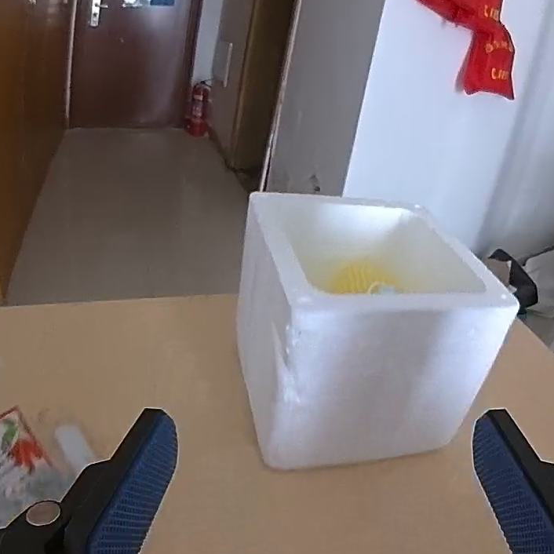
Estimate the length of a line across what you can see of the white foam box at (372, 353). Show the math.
Actual size ≈ 23.4 cm
Edges: (365, 461), (384, 201)
Size in the image = √((384 − 365)² + (461 − 201)²) = 261 px
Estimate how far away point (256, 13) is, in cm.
256.3
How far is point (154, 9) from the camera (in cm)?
317.4
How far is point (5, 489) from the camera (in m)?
0.27
